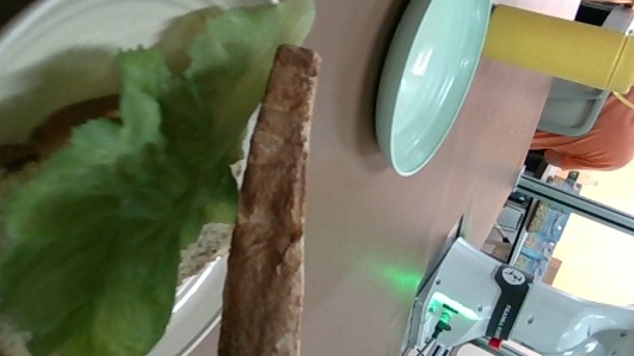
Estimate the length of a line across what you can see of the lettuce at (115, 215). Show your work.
Actual span: about 14.1 cm
Endpoints: (31, 352), (245, 8)
Span in pixels = sqrt((245 - 31)^2 + (352 - 8)^2) = 405 px
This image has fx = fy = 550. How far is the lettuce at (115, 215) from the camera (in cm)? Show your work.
Distance from the camera = focal length * actual span / span in pixels = 550 * 14.1 / 405 = 19.1 cm
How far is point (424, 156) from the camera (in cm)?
53.8
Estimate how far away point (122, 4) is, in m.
0.194
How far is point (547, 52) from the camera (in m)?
0.602
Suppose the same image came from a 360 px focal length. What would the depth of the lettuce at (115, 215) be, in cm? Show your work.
Distance from the camera = focal length * actual span / span in pixels = 360 * 14.1 / 405 = 12.5 cm
